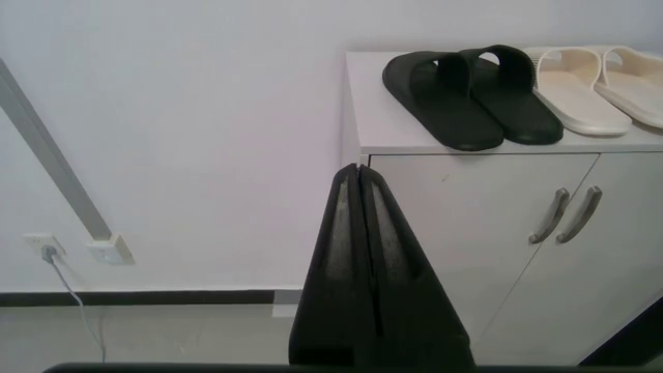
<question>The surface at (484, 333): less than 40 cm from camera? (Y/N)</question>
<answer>N</answer>
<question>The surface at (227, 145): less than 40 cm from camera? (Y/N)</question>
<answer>N</answer>
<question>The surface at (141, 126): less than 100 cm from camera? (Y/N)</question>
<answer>Y</answer>
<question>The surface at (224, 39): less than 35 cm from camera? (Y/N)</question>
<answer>N</answer>
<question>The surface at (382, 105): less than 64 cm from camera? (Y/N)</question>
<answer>Y</answer>
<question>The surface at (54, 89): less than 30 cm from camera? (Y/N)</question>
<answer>N</answer>
